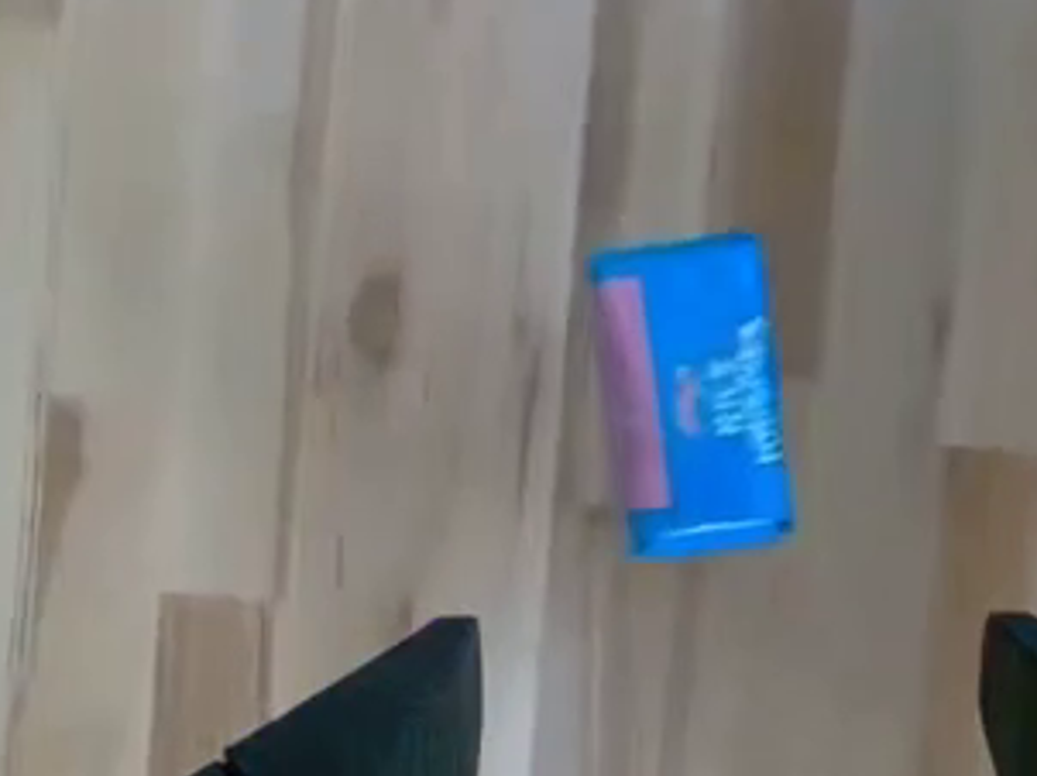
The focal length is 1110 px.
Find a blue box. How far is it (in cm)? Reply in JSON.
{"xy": [681, 293], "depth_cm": 25.8}
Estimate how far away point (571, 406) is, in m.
0.384
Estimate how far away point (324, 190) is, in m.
0.383
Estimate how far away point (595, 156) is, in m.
0.383
